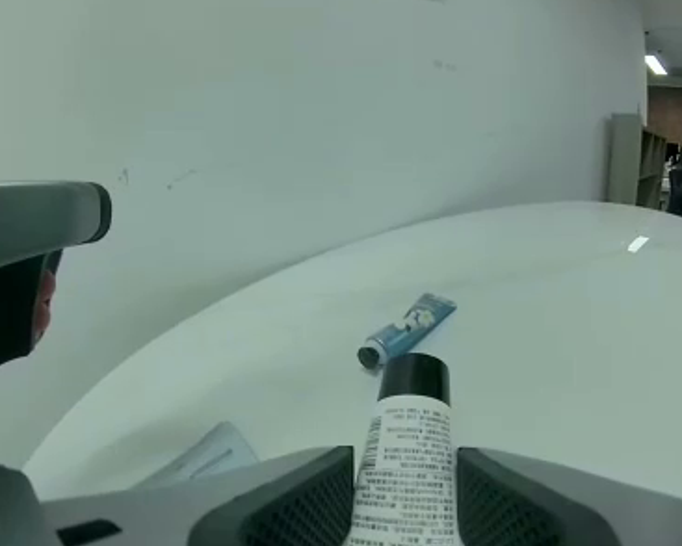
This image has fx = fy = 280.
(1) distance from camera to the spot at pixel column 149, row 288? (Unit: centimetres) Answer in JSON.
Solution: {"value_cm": 40.7}
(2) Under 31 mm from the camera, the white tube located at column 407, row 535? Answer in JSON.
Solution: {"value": false}
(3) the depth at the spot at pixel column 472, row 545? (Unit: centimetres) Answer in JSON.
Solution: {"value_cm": 6.0}
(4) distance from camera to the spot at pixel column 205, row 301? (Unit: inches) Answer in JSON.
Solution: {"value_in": 17.5}
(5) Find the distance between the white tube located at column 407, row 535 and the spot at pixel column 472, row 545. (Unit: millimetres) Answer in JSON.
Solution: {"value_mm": 23}
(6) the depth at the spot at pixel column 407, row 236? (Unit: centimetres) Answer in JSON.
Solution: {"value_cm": 49.4}
